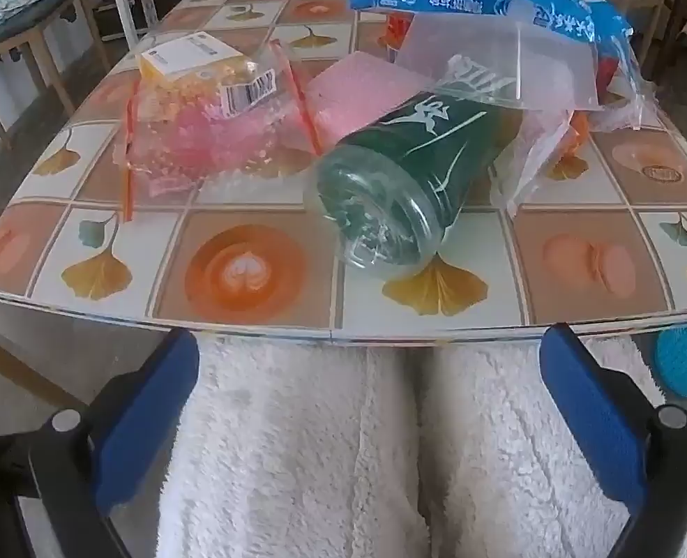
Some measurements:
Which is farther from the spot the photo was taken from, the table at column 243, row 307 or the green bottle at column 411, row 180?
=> The table.
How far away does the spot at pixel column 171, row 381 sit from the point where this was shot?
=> 95 mm.
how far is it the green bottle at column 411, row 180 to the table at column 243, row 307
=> 106 mm.
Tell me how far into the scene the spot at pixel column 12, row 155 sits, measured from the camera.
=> 1115 mm.
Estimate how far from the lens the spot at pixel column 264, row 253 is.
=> 235 mm.
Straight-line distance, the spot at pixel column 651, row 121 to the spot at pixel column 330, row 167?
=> 323 mm.
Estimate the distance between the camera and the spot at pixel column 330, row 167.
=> 181 mm.
